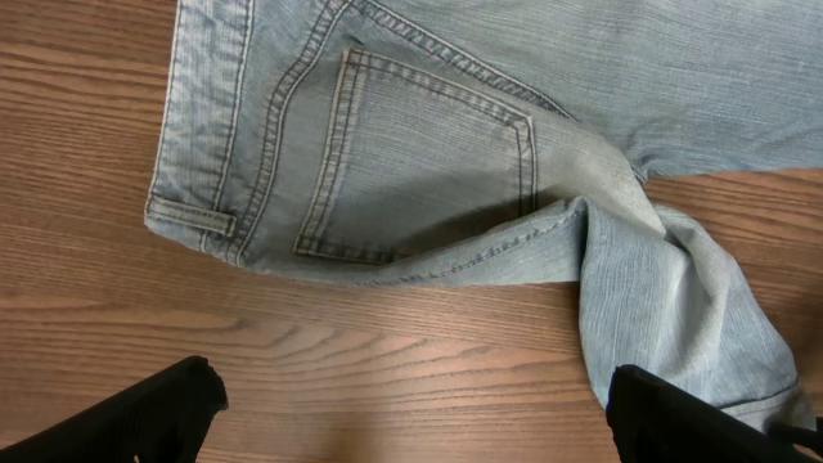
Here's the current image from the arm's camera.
**To reach the denim, how far do I go left or right, up or down, forward or back? Use metres.**
It's 0.002 m to the right, 0.007 m up and 0.193 m forward.

**How far must the jaws travel forward to reach the level of the stitched back pocket? Use metres.**
0.190 m forward.

**Sideways, where's the stitched back pocket compared to the fingertips? Use metres.**
My estimate is 0.011 m to the right.

